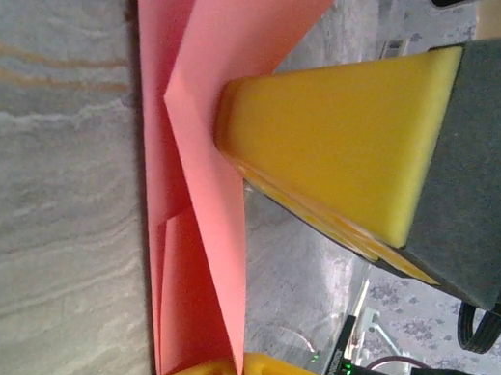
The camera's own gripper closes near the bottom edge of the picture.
State the distance between the gripper fingertips and the paper seen at x=234, y=39.

Close to 3.0 inches.

